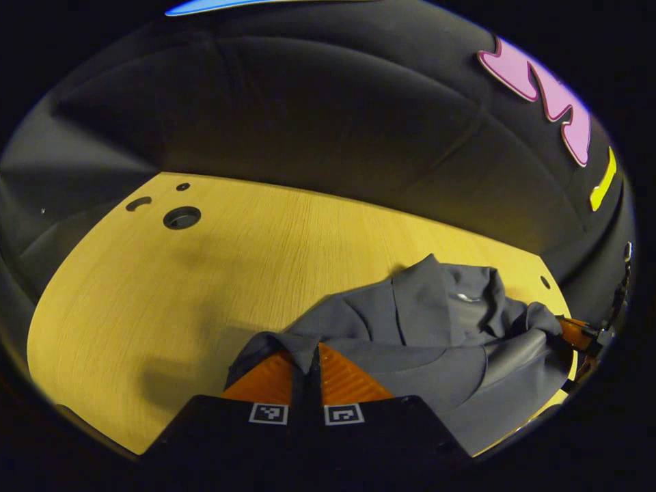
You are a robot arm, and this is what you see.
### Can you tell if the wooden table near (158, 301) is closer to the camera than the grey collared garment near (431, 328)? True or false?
true

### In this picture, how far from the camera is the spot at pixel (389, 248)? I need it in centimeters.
30.0

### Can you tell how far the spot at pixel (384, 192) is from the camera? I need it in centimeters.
33.0

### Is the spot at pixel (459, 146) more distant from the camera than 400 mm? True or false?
false

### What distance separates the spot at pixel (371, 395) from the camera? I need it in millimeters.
77

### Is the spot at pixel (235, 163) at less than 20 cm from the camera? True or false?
false

